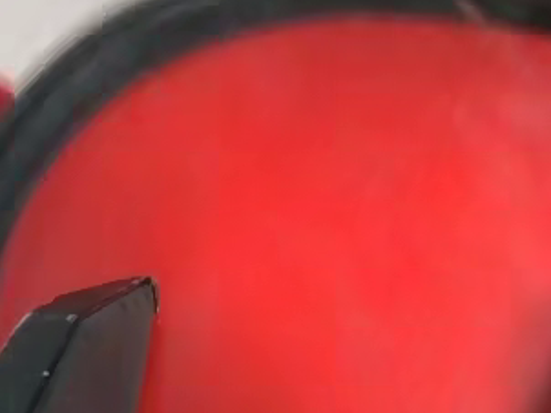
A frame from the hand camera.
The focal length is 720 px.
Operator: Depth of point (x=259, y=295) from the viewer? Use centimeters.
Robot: 11.1 centimeters
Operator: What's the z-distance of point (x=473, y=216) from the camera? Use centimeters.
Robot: 12.3 centimeters
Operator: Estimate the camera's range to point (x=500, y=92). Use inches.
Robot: 5.8 inches
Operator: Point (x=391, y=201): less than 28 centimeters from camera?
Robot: yes
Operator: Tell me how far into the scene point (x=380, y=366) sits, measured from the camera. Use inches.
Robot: 4.1 inches
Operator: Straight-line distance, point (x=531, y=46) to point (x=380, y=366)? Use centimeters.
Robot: 8.8 centimeters
